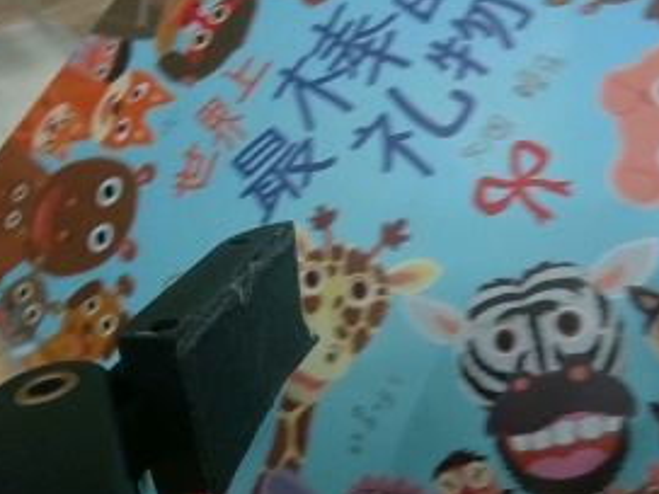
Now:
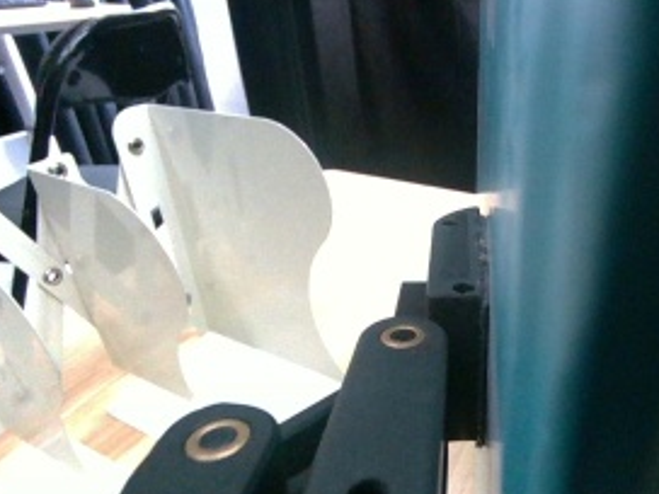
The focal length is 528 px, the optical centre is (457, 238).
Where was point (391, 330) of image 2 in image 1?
moved
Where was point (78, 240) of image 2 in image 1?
out of view
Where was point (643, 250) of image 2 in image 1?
moved
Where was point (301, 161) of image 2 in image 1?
out of view
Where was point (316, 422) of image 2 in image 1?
on the gripper
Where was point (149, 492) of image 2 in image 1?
on the gripper
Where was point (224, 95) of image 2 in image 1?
out of view
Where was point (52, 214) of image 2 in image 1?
out of view
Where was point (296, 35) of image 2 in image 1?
out of view
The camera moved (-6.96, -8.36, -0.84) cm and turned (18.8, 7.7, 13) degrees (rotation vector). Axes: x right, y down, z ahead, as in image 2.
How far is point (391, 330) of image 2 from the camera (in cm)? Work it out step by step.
Match in image 1: it moved, so can't triangulate
Estimated depth ≈ 8.2 cm
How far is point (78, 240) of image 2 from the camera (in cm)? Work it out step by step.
Match in image 1: out of view, so can't triangulate
Estimated depth ≈ 27.8 cm
